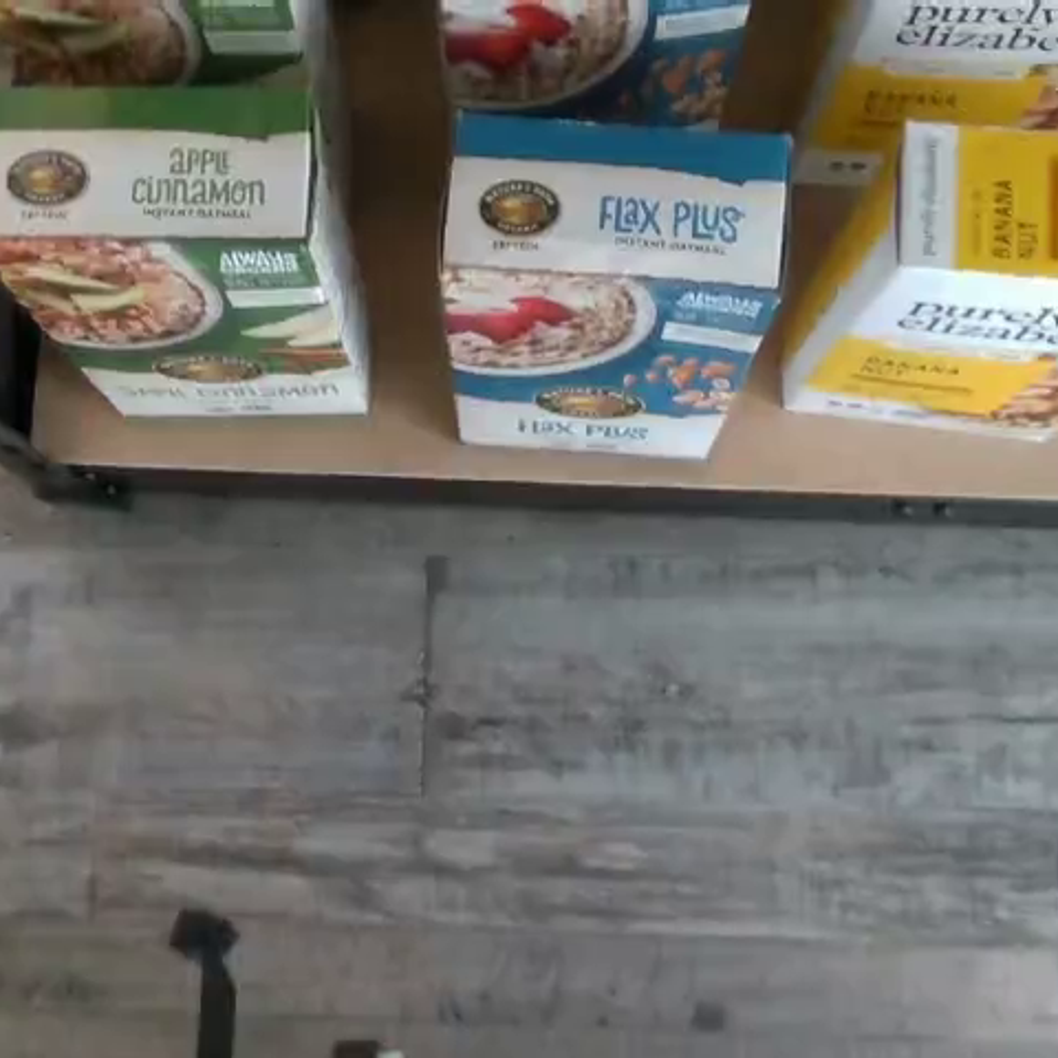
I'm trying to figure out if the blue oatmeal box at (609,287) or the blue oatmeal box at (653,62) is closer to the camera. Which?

the blue oatmeal box at (609,287)

